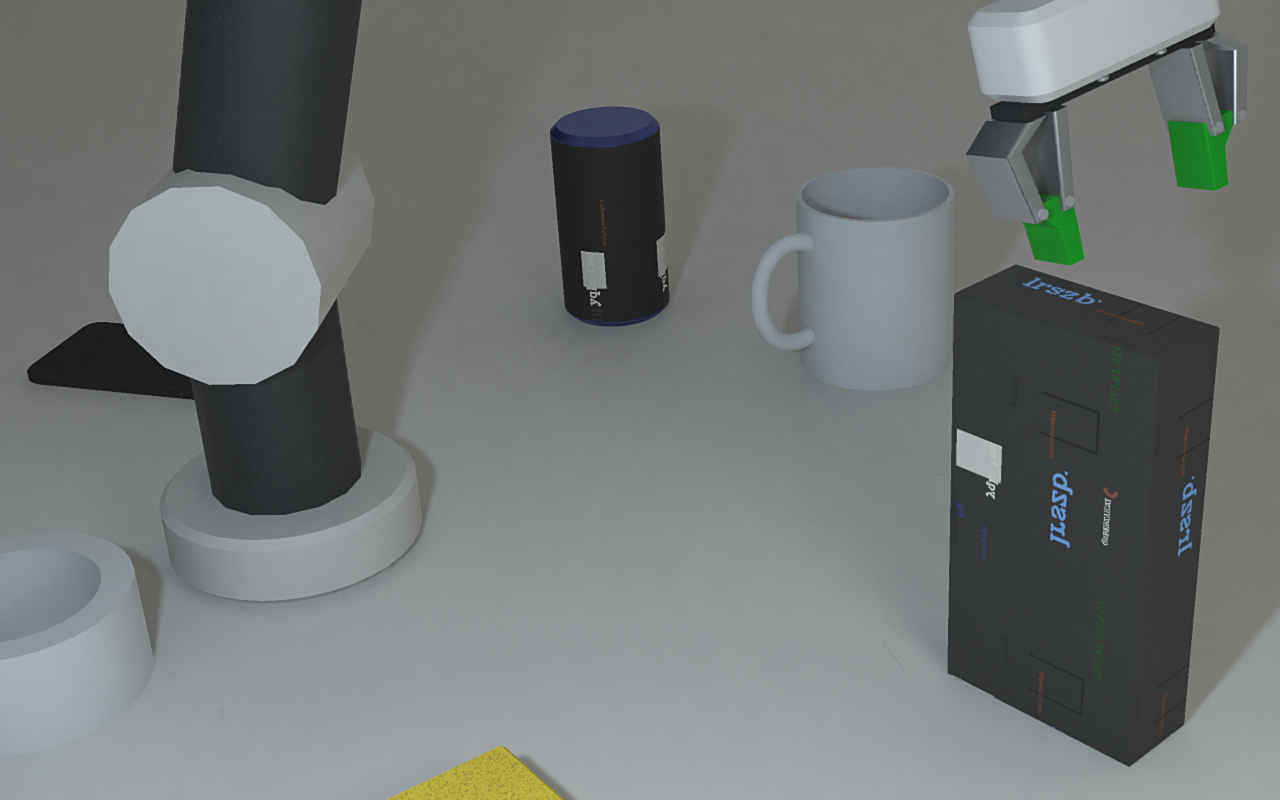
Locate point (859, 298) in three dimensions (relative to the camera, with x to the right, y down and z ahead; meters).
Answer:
(0.120, -0.056, 1.003)

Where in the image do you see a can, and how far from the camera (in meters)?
(610,215), 1.089 meters

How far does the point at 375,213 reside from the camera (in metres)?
1.33

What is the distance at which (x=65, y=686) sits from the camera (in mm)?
768

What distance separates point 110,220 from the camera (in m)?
1.35

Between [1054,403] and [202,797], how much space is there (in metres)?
0.37

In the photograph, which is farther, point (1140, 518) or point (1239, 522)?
point (1239, 522)

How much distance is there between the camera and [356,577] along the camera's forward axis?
0.87m

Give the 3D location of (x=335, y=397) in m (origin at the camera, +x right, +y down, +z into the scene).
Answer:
(-0.144, -0.001, 0.866)

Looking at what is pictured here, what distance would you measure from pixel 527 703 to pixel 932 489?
0.26 m

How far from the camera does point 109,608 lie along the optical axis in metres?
0.78

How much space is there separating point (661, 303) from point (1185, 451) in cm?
50.2

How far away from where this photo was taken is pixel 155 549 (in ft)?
3.01

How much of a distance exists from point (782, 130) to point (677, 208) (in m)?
0.18

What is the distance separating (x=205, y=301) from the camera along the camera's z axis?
2.641 feet

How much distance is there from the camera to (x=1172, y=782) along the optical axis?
71.1 centimetres

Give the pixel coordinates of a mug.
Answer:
(868, 278)

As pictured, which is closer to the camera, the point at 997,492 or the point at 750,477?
the point at 997,492
